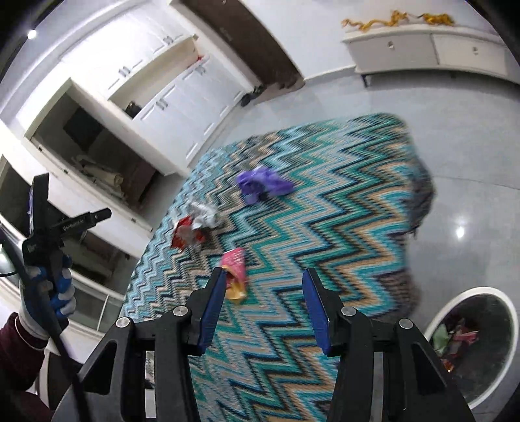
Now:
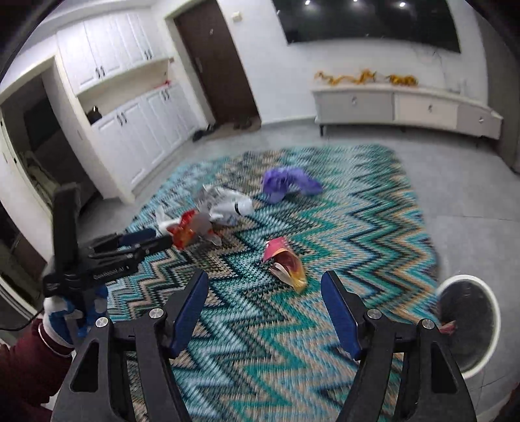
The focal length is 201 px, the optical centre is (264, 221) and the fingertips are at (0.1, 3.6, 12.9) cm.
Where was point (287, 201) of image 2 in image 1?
[262, 202]
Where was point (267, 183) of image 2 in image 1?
[242, 188]
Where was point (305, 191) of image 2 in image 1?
[275, 192]
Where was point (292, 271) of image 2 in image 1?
[235, 285]
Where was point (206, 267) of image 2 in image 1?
[196, 265]
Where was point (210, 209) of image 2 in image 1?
[194, 219]
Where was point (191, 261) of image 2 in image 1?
[191, 258]
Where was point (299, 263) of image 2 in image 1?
[240, 279]
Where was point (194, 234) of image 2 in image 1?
[185, 240]
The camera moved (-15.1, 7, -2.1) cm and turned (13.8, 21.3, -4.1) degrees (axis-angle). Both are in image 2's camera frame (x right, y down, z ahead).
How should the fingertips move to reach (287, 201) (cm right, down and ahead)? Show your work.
Same point in image 1: (262, 202)
Lens distortion: small
Without the rotation = (262, 202) rotated by (-13.8, -21.3, 4.1) degrees = (182, 249)
Disparity in x = 182 - 287 = -105 px
Pixels from centre = 182 - 264 = -82 px
Depth = (focal length * move right - pixels from centre * move ahead) / disparity = (201 * (-15.1) - (-82) * (-2.1)) / (-105) = (-3035.1 - 172.2) / (-105) = -3207.3 / (-105) = 30.5 cm
Right of the camera ≈ 3.5 cm
Down from the camera ≈ -3.2 cm
From the fingertips = (right, down, depth) - fingertips = (3.5, -3.2, 30.5) - (0.1, 3.6, 12.9) = (3.4, -6.8, 17.6) cm
Between the fingers? no
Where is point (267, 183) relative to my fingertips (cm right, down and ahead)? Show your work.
Same point in image 1: (242, 188)
Lens distortion: small
Without the rotation = (242, 188) rotated by (-13.8, -21.3, 4.1) degrees = (161, 232)
Disparity in x = 161 - 267 = -106 px
Pixels from centre = 161 - 264 = -103 px
Depth = (focal length * move right - pixels from centre * move ahead) / disparity = (201 * (-15.1) - (-103) * (-2.1)) / (-106) = (-3035.1 - 216.3) / (-106) = -3251.4 / (-106) = 30.7 cm
Right of the camera ≈ 0.6 cm
Down from the camera ≈ -5.9 cm
From the fingertips = (right, down, depth) - fingertips = (0.6, -5.9, 30.7) - (0.1, 3.6, 12.9) = (0.5, -9.5, 17.8) cm
Between the fingers? no
